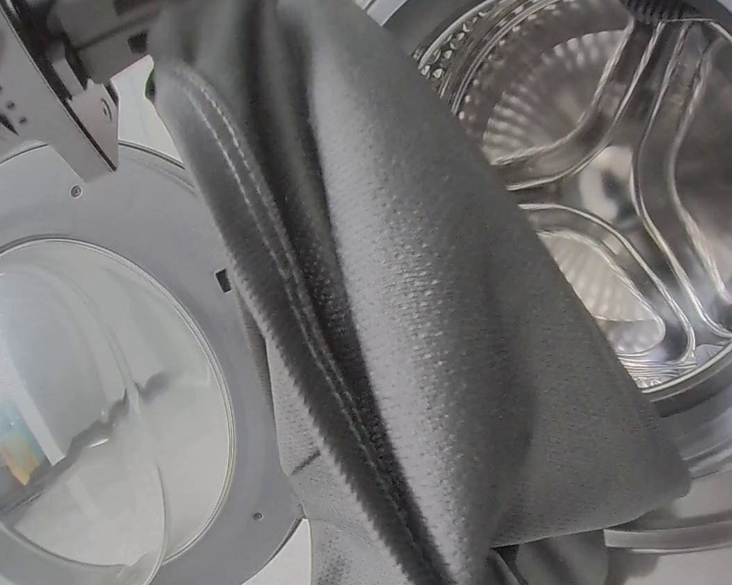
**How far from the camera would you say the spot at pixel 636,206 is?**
Around 34.1 cm

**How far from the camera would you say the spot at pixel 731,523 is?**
Around 11.4 cm

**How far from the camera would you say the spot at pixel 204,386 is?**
Around 28.9 cm

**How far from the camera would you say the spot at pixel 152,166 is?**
Around 27.2 cm

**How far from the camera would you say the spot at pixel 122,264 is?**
Around 27.1 cm

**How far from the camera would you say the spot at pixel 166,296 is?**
Around 28.0 cm

